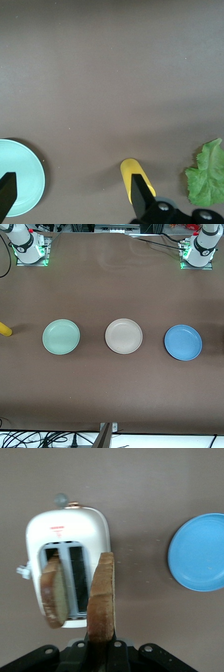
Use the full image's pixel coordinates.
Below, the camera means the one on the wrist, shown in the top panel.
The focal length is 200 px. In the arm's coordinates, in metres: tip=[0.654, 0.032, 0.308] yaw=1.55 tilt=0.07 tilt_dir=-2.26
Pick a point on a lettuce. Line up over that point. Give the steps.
Lettuce: at (210, 174)
Where the gripper would land: (90, 122)
Offset right in the image ≈ 0.286 m
Offset up in the image ≈ -0.127 m
Image right, in the arm's axes = (cos(yaw), sin(yaw)) = (cos(1.55), sin(1.55)) = (0.021, 1.000)
Image up, in the arm's axes = (-sin(yaw), cos(yaw)) = (-1.000, 0.021)
Move = offset right * image right + offset up * image up = 0.286 * (0.021, 1.000) + (-0.127) * (-1.000, 0.021) = (0.133, 0.283) m
New position = tip + move = (0.654, 0.032) + (0.133, 0.283) = (0.787, 0.315) m
Length of the move = sqrt(0.133^2 + 0.283^2) = 0.313 m
Lined up before the move (within 0.02 m)? 0.313 >= 0.02, so no
